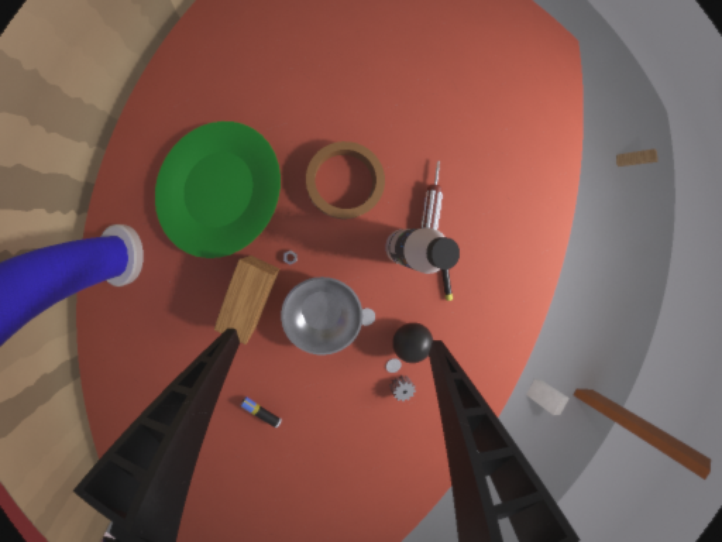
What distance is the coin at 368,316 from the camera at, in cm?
36.4
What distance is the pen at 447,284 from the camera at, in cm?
37.0
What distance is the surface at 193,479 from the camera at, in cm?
35.2
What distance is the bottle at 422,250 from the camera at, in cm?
25.5
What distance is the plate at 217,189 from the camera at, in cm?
30.4
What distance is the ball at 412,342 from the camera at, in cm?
32.6
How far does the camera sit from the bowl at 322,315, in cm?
35.1
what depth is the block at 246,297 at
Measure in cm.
27.5
